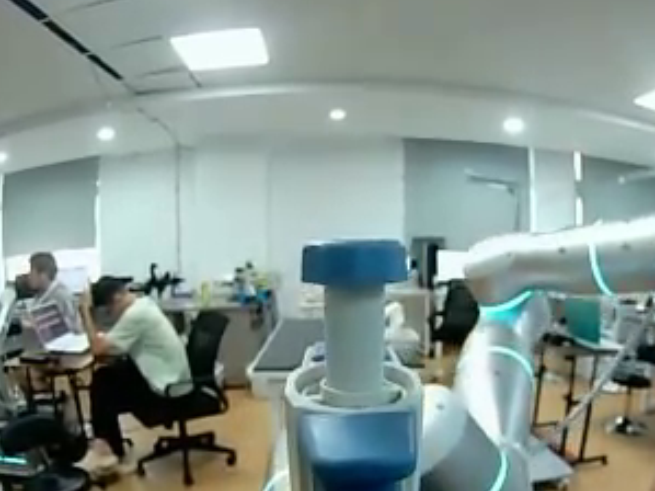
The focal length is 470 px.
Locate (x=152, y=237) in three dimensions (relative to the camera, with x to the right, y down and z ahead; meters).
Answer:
(-2.092, -0.152, 5.323)

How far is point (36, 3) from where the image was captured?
1.857m

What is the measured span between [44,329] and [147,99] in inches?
86.01

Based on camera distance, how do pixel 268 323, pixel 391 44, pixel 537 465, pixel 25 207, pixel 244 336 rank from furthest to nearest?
pixel 25 207, pixel 268 323, pixel 244 336, pixel 391 44, pixel 537 465

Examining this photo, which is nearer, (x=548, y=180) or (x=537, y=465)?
(x=537, y=465)

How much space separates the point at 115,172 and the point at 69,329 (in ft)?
10.809

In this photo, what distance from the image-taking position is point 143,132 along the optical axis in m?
4.577

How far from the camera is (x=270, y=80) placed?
3.716 meters

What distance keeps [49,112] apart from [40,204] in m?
2.242

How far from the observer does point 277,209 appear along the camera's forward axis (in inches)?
209.85

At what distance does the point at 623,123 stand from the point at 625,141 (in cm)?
76.7

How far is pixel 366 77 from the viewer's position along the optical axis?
374.3 centimetres

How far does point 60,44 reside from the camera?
7.935ft

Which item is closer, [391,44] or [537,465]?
[537,465]

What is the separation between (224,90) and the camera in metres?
3.689

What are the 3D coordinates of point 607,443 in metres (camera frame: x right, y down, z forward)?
(1.851, 1.224, 2.443)

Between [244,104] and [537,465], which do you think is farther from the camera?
[244,104]

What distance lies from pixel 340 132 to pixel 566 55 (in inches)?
113.31

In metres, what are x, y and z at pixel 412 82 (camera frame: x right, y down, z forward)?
(0.700, -1.417, 3.769)

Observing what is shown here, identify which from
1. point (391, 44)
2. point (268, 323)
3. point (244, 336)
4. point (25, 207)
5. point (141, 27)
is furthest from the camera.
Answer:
point (25, 207)

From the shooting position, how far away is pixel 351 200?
538.2cm

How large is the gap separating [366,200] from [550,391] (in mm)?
2937

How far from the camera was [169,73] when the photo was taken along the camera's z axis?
3336mm
